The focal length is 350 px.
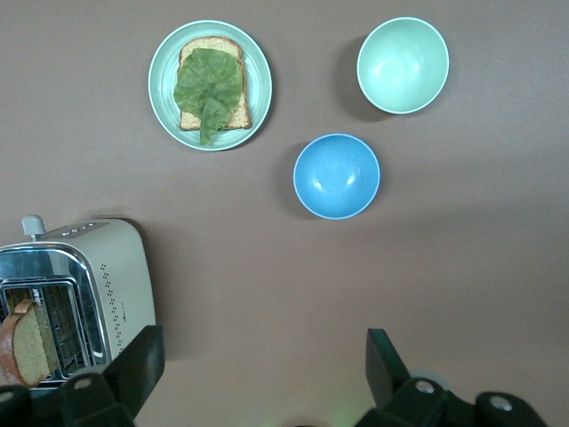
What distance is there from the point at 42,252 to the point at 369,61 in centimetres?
54.1

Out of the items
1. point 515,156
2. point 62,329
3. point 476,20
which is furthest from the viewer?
point 515,156

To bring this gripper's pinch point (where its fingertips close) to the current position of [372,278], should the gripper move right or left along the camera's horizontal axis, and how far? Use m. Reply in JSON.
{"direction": "right", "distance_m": 0.165}

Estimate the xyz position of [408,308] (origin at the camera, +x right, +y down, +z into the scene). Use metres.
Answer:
(0.225, 0.168, 0.636)

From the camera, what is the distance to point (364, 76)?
537 millimetres

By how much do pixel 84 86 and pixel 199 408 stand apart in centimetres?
64.0

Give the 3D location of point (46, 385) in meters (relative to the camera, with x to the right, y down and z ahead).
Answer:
(-0.345, 0.241, 0.490)

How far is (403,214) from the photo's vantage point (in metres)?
0.604

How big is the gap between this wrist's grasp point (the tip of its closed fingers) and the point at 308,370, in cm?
55.8

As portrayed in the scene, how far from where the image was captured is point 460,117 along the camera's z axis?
569 millimetres

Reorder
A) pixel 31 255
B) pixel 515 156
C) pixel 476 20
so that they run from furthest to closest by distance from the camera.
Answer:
pixel 515 156, pixel 476 20, pixel 31 255

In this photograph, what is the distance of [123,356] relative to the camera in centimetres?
12.3

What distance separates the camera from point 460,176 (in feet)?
1.928

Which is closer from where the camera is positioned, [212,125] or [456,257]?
[212,125]

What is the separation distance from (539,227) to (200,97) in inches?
24.38

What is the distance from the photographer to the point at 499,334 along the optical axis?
64.0 cm

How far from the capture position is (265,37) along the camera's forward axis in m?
0.554

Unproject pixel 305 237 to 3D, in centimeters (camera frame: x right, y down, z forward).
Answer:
(3.2, 3.7, 61.8)

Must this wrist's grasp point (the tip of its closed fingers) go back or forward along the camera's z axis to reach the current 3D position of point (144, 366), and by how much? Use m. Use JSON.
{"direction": "back", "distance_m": 0.033}

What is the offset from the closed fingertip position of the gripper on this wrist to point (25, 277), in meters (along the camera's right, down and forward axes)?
(-0.334, 0.016, 0.284)

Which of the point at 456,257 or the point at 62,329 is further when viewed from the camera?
the point at 456,257

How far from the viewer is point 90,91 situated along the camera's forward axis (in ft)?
1.892

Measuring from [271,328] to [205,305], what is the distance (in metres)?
0.132

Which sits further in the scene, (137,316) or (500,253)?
(500,253)

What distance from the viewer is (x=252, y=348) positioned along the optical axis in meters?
0.662

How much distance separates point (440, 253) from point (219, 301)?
41.4 cm

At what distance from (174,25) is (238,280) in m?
0.446
